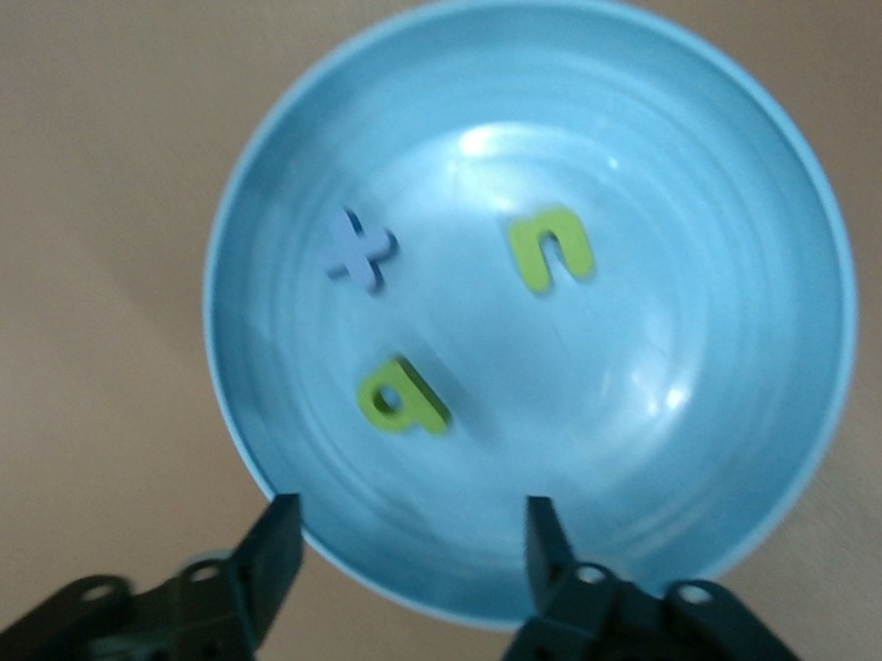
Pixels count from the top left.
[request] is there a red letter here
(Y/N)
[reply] N
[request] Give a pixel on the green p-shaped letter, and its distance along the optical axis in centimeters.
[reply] column 400, row 397, 19.9 cm
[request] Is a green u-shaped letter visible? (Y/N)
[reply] Y
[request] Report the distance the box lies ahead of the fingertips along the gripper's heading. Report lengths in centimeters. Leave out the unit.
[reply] Not in the image
